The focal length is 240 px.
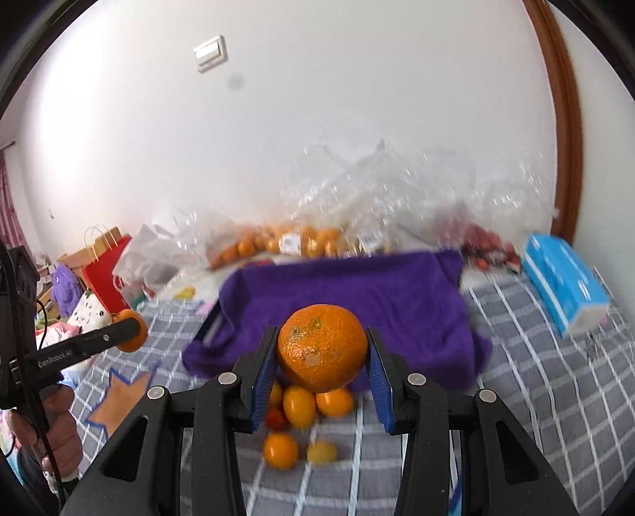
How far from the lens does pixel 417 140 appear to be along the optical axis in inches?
16.33

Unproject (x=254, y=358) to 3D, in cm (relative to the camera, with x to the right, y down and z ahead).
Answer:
(-2.6, 3.3, 8.7)

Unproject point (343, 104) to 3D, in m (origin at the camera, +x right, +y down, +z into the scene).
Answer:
(0.041, -0.332, 0.406)

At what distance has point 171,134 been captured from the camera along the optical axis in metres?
0.495

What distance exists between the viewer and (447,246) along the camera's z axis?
36.8cm

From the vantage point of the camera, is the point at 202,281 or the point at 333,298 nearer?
the point at 333,298

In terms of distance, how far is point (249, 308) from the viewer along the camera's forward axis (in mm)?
370

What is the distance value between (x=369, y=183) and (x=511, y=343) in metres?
0.345

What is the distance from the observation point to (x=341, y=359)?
0.304 feet

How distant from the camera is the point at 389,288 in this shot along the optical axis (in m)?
0.346

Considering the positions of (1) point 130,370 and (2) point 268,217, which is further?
(2) point 268,217

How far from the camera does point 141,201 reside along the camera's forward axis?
0.632 m

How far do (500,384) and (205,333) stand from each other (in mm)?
369

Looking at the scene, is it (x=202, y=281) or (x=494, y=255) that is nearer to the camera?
(x=494, y=255)

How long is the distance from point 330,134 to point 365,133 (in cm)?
7.1

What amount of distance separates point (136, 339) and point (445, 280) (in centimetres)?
35.3

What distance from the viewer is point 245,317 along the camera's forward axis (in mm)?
354
